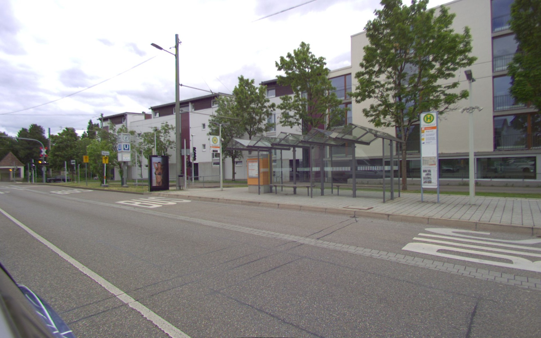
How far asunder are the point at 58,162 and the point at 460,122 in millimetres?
61718

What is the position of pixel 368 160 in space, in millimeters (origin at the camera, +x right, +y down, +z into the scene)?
(8803, -644, 24296)

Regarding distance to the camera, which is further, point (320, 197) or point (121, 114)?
point (121, 114)

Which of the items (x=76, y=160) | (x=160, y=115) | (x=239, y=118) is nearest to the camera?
(x=239, y=118)

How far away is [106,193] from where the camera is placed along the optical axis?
2034 cm

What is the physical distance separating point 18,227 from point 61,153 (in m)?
54.2

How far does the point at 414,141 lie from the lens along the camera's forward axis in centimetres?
2545

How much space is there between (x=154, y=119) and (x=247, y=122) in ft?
78.8

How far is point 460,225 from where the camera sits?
678 centimetres

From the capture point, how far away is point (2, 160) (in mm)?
60124

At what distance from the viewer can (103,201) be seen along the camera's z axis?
15.5 metres

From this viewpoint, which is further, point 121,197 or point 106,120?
point 106,120

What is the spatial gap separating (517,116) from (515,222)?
1757cm

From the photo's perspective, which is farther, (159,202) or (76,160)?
(76,160)

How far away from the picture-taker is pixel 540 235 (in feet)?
19.1

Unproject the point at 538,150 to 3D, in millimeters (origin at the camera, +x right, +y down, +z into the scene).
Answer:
(16659, -1030, 17174)

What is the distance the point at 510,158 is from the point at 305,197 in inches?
608

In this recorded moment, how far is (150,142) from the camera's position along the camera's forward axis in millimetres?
36009

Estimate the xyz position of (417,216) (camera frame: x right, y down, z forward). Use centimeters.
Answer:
(399, 125, 742)

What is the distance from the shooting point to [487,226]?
6487 mm

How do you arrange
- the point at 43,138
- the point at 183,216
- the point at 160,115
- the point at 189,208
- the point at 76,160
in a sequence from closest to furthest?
1. the point at 183,216
2. the point at 189,208
3. the point at 160,115
4. the point at 76,160
5. the point at 43,138

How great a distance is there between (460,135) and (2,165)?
3111 inches

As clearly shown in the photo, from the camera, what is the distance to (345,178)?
31488mm
